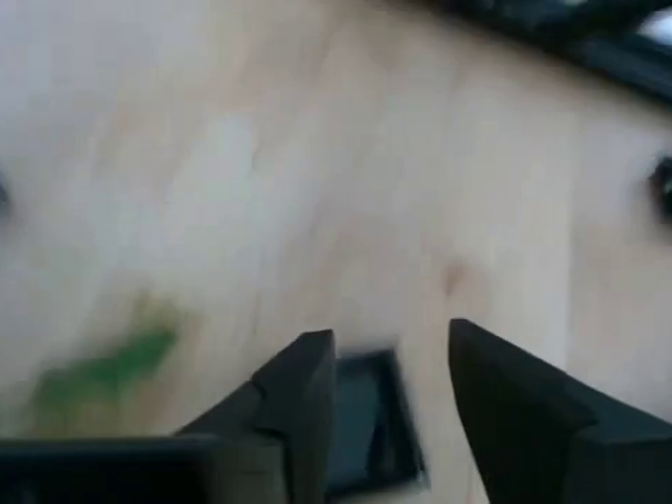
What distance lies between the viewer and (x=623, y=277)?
275 millimetres

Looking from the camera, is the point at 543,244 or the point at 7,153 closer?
the point at 7,153

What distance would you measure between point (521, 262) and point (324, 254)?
118 mm

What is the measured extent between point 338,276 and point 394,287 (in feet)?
0.10

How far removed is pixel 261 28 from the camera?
305 mm

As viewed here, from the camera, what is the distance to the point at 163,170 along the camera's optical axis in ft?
0.80

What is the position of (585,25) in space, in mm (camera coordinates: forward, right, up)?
(348, 195, 176)

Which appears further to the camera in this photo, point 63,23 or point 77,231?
point 63,23

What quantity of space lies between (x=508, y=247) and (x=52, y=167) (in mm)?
253

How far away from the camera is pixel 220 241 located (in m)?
0.23

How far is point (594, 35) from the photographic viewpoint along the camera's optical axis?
1.153 feet

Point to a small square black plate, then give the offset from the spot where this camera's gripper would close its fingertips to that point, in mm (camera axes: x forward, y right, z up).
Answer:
[370,419], offset (98, 4, -57)

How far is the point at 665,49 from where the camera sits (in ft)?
1.19

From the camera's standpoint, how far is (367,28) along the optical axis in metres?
0.33

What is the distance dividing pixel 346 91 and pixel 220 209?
0.12m

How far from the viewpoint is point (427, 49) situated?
0.33 meters

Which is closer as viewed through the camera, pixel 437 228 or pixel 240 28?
pixel 437 228

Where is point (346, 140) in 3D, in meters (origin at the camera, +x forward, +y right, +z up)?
(0.278, 0.007, 0.068)
